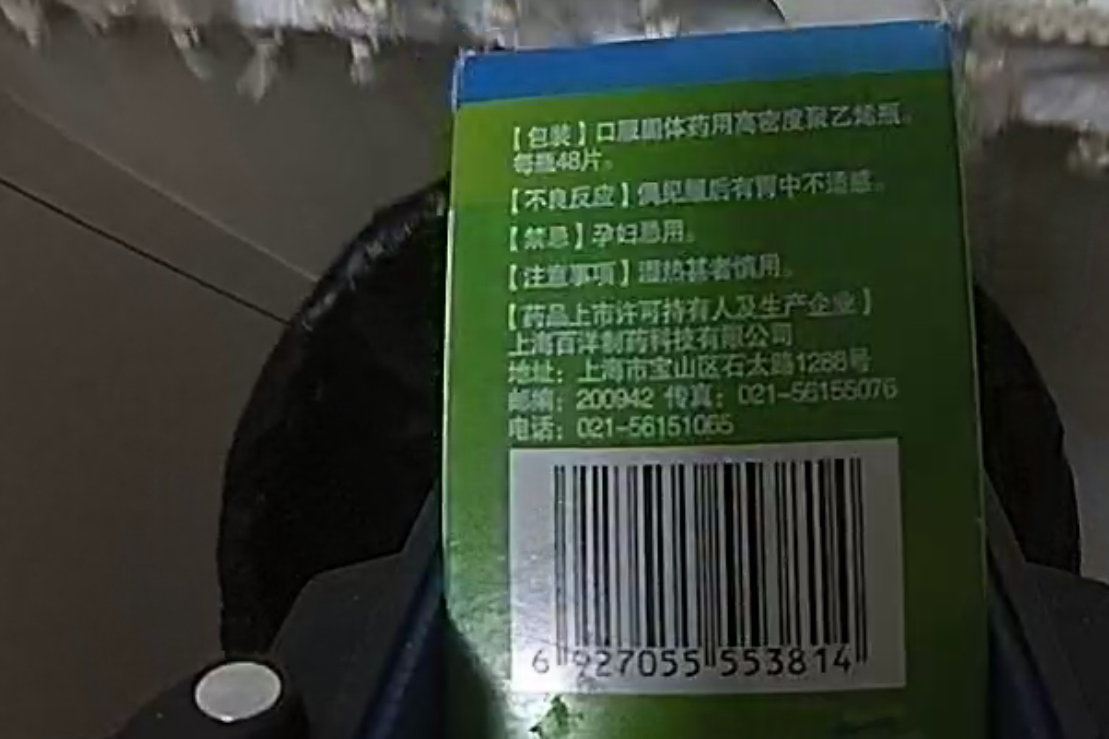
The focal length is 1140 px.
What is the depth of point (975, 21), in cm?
19.3
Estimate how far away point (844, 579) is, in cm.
8.9
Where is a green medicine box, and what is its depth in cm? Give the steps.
Pixel: (706, 400)
Edge pixels: (443, 459), (979, 439)
Apparent size = sqrt((979 - 443)^2 + (459 - 439)^2) = 536 px
Actual size: about 4.6 cm
Distance = focal length * actual size / apparent size = 1140 * 4.6 / 536 = 9.8 cm
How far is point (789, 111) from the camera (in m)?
0.101
